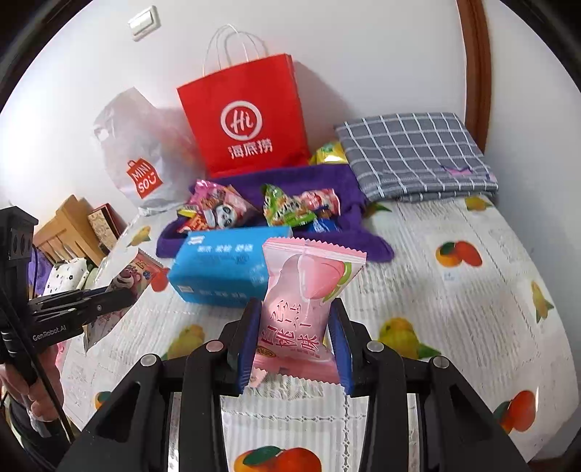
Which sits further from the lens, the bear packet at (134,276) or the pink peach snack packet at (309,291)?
the bear packet
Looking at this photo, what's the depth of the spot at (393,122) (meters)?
~0.414 m
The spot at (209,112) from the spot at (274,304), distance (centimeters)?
~42.2 cm
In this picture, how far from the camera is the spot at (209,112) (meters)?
~0.361 m
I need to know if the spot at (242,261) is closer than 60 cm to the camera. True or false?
true
